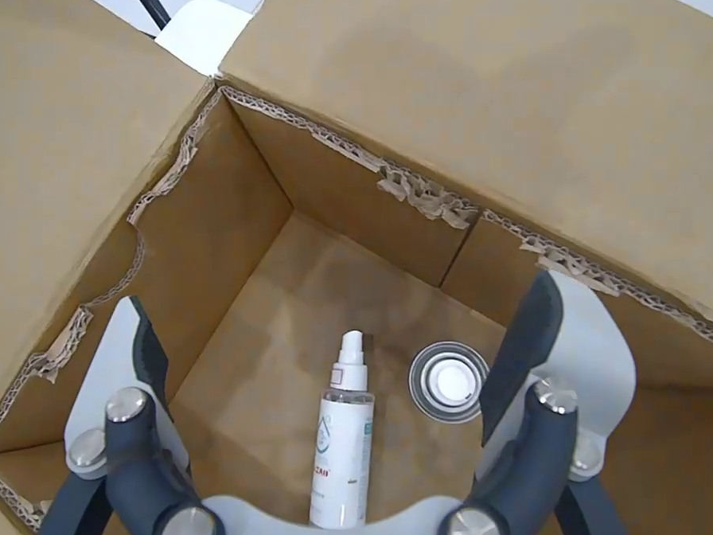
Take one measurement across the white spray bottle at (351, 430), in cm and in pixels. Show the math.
Real size ≈ 3.7 cm
Endpoints: (318, 427), (372, 432)
Size in pixels = sqrt((372 - 318)^2 + (432 - 427)^2) = 54 px
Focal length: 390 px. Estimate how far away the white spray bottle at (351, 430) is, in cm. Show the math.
Depth = focal length * real size / size in pixels = 390 * 3.7 / 54 = 26.7 cm
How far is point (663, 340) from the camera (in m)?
0.163
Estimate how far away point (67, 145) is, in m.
0.178
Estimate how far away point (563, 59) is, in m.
0.157
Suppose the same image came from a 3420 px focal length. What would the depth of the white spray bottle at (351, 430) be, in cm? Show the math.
Depth = focal length * real size / size in pixels = 3420 * 3.7 / 54 = 234.3 cm
